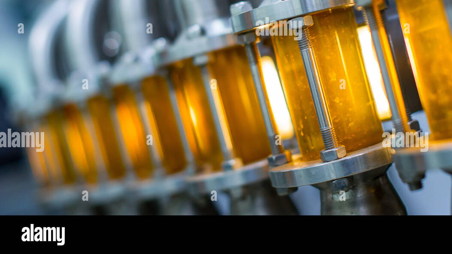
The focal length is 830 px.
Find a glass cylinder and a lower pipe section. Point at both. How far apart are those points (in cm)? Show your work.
Glass cylinder: at (445, 60), depth ≈ 58.8 cm
Lower pipe section: at (361, 196), depth ≈ 66.6 cm
Gap in the image plane ≈ 12.2 cm
Depth gap = 66.6 - 58.8 = 7.8 cm
Total distance = sqrt(gap in the image plane^2 + depth gap^2) = sqrt(12.2^2 + 7.8^2) = 14.5 cm
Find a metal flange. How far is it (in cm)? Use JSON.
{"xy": [330, 168], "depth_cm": 63.9}
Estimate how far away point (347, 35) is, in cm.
66.9
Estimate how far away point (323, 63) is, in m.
0.66
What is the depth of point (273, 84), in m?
0.77
